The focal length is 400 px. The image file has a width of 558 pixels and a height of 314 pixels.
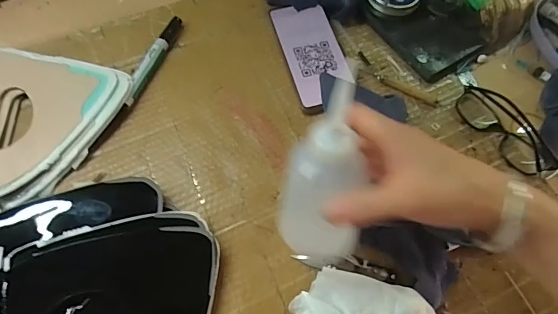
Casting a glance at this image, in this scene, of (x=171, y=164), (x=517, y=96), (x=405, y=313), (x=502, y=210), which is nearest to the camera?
(x=502, y=210)

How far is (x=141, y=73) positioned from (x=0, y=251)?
23.5cm

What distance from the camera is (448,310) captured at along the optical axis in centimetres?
38.5

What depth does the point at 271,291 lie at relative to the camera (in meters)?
0.40

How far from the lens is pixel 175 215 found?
405 mm

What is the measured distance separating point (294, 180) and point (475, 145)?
0.898 feet

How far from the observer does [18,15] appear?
1.807ft

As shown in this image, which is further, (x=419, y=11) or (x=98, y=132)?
(x=419, y=11)

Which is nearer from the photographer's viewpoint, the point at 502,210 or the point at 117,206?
the point at 502,210

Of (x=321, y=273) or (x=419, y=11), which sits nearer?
(x=321, y=273)

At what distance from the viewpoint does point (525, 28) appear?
1.745 ft

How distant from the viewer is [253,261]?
0.41 m

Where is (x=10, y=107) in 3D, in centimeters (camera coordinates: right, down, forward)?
(-30.9, -5.7, 46.9)

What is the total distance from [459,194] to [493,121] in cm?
26.3

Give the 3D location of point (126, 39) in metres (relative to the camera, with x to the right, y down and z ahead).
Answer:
(-0.197, -0.152, 0.522)

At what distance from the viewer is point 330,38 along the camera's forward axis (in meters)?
0.51

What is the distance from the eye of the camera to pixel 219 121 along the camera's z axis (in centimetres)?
47.6

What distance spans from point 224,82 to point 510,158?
34.9cm

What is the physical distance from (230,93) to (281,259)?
8.40 inches

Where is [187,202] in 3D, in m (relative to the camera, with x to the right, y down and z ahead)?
(-0.096, 0.048, 0.427)

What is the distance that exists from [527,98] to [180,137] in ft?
1.42

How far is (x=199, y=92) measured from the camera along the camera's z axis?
1.632ft

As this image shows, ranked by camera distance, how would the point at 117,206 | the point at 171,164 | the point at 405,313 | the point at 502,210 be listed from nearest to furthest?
1. the point at 502,210
2. the point at 405,313
3. the point at 117,206
4. the point at 171,164
